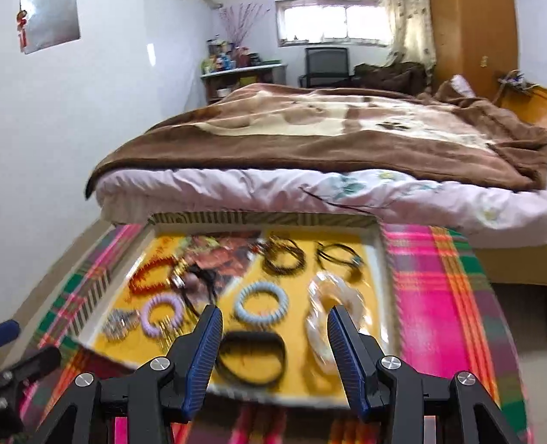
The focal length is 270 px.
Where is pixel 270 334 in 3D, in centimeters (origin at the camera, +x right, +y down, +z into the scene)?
(-0.2, 9.5, 21.3)

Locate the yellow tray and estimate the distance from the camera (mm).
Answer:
(374,258), 301 mm

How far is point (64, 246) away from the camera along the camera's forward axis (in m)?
1.118

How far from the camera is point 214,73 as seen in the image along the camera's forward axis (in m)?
2.224

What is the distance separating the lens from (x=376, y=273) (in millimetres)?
281

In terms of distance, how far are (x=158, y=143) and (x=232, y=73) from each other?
195.4cm

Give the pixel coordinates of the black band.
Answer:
(251, 359)

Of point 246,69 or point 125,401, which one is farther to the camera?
point 246,69

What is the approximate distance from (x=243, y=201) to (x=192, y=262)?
1.053 feet

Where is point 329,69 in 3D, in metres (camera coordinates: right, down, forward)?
(0.536, -1.505, 2.264)

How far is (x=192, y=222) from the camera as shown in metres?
0.376

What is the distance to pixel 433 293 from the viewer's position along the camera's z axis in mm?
250

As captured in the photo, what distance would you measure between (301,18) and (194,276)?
290.2 centimetres

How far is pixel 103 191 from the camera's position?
0.725m

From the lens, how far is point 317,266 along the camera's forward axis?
0.300 m

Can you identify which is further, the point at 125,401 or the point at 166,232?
the point at 166,232

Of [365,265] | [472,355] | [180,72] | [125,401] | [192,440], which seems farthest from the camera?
[180,72]

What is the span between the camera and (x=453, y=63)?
1.429 meters

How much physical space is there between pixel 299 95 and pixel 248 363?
1638 mm
